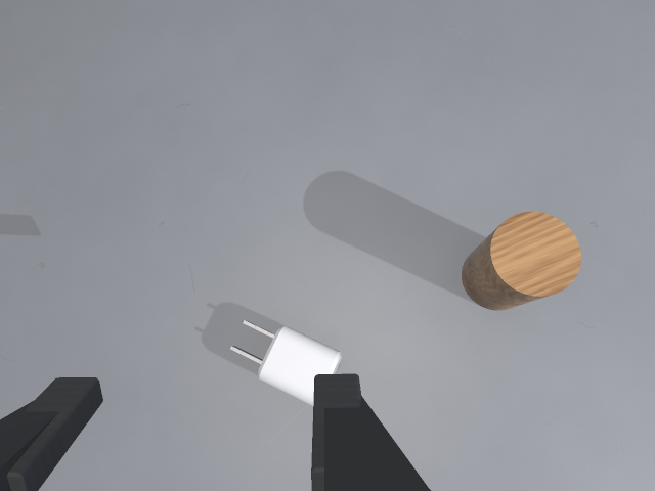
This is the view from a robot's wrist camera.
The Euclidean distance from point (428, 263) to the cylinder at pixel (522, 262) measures 59 mm.
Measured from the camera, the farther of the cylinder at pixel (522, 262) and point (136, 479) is point (136, 479).
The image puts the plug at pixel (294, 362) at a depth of 188 mm.
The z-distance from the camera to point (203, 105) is 249 mm.
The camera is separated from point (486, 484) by 190 mm.
